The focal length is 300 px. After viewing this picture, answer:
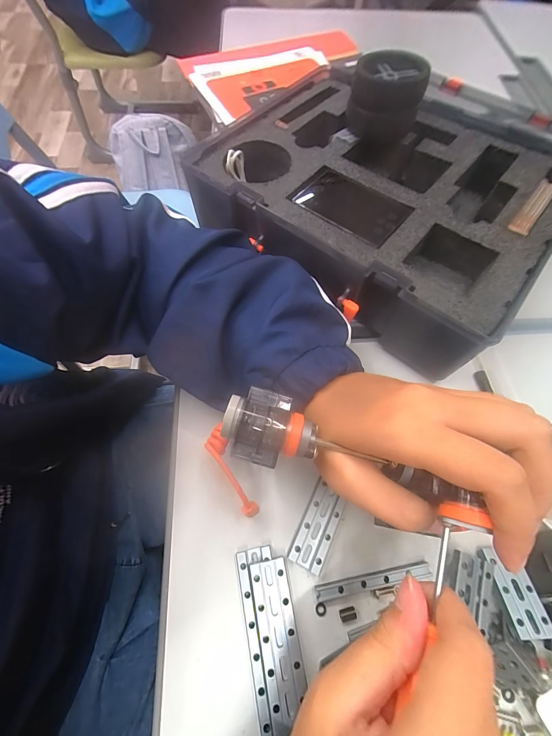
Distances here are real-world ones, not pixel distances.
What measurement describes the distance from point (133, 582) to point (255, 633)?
0.20 metres

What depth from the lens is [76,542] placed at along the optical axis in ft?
0.92

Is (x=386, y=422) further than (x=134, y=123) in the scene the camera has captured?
No

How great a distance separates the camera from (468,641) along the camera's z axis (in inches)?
4.26

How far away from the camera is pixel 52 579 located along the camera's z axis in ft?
0.82

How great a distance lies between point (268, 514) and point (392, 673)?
0.12 meters

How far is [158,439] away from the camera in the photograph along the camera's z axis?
0.39 metres

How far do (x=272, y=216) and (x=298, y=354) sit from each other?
4.85 inches

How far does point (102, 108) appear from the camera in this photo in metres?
1.40

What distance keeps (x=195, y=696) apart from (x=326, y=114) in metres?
0.49

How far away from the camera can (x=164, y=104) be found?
140.3 cm

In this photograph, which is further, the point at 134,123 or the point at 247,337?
the point at 134,123

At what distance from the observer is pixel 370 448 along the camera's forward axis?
145mm

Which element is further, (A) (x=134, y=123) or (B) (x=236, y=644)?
(A) (x=134, y=123)

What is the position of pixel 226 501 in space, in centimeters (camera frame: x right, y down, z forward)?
(-3.7, 9.9, 22.5)

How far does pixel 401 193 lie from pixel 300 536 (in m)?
0.29

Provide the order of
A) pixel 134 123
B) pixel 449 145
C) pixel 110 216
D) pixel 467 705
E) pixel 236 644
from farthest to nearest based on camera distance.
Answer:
pixel 134 123
pixel 449 145
pixel 110 216
pixel 236 644
pixel 467 705

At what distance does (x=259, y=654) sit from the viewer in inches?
7.27

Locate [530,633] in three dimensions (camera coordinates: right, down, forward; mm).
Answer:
(154, 161, 183)

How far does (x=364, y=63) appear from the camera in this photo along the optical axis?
0.27 metres

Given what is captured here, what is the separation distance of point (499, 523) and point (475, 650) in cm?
4.4

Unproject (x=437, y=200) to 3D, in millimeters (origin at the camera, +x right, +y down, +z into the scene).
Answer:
(137, -142, 257)

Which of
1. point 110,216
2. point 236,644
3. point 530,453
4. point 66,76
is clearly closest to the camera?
point 530,453
